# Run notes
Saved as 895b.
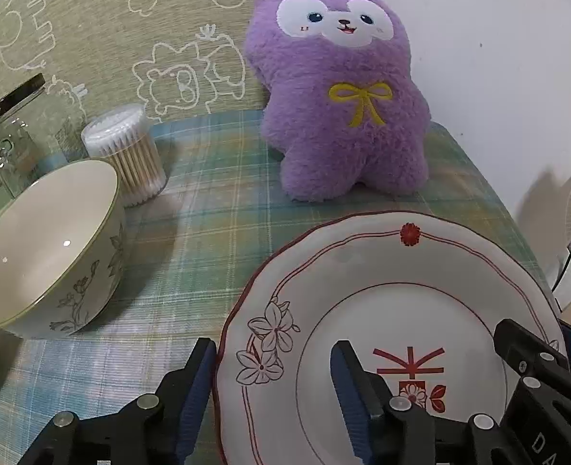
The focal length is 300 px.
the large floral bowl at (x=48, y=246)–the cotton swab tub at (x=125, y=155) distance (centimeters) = 9
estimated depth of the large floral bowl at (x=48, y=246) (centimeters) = 16
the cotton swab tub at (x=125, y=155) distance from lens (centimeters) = 20
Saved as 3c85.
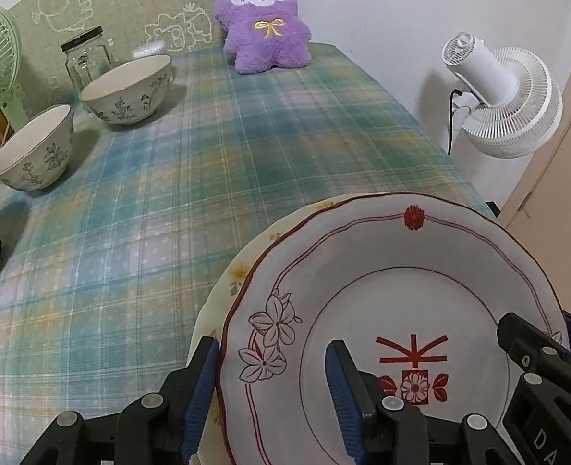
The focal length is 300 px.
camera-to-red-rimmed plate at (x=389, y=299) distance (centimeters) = 14
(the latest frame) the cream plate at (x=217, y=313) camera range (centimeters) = 13
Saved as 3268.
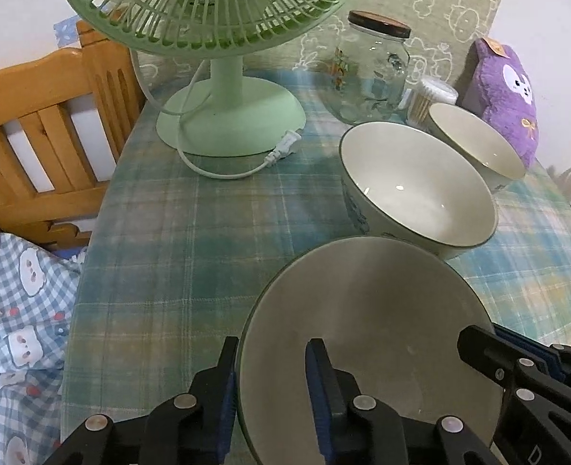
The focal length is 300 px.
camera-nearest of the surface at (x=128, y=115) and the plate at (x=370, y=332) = plate at (x=370, y=332)
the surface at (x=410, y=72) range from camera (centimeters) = 41
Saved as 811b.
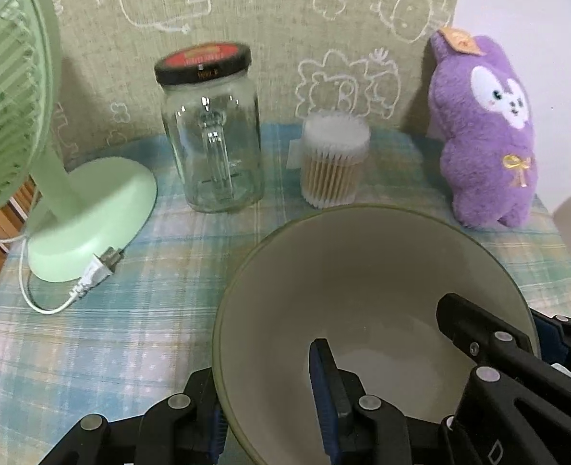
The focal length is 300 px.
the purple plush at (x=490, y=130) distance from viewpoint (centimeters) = 22
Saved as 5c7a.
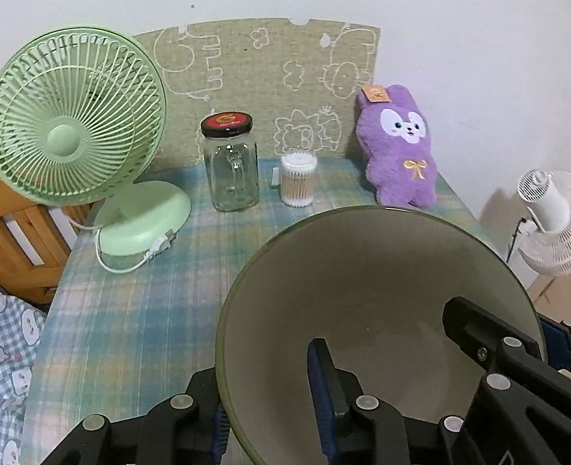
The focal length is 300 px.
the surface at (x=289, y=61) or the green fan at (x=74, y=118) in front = green fan at (x=74, y=118)
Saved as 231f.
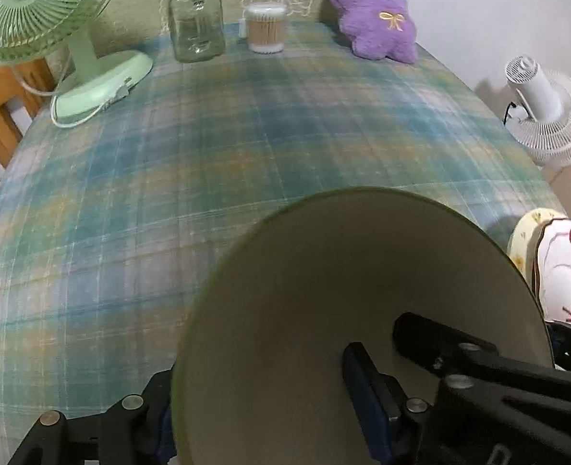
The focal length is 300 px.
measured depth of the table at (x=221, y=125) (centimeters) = 27
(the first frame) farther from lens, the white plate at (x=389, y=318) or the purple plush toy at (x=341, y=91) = purple plush toy
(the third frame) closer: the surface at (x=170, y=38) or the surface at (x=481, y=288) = surface at (x=170, y=38)
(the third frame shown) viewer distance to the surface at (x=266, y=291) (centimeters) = 11
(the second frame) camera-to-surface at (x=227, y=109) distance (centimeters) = 33
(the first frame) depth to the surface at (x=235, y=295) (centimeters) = 17
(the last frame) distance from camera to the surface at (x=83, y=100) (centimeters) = 30
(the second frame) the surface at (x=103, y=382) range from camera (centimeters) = 14
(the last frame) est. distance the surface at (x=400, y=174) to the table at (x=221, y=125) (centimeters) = 17
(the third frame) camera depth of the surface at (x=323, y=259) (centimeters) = 13
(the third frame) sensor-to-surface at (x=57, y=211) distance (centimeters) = 50
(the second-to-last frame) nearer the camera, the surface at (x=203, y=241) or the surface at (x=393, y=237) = surface at (x=393, y=237)
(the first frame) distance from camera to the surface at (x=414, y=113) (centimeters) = 19
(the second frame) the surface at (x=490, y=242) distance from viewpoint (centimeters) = 13
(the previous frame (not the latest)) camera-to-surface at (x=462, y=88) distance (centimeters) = 48
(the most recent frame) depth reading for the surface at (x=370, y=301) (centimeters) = 12
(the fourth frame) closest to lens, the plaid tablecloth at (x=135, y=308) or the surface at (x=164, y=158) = plaid tablecloth at (x=135, y=308)
